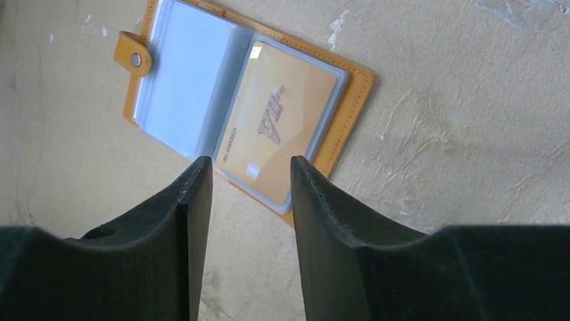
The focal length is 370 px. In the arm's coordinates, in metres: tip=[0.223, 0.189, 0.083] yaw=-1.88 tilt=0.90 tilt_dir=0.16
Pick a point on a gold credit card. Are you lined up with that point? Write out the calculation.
Gold credit card: pixel (285, 88)
Going straight down, the gripper lands at: (308, 141)
Error right in the picture ≈ -0.015 m
Error up in the picture ≈ 0.029 m
Picture right, in the arm's axes = (cos(yaw), sin(yaw)) = (cos(-1.88), sin(-1.88)) = (-0.304, -0.953)
Picture up, in the arm's axes = (-sin(yaw), cos(yaw)) = (0.953, -0.304)
Move = error right × picture right + error up × picture up = -0.015 × (-0.304, -0.953) + 0.029 × (0.953, -0.304) = (0.032, 0.005) m
Target = tip + move = (0.223, 0.189) + (0.032, 0.005) = (0.255, 0.194) m
Distance to move = √(0.032² + 0.005²) = 0.032 m
Lined up (within 0.02 m)? 0.032 ≥ 0.02, so no
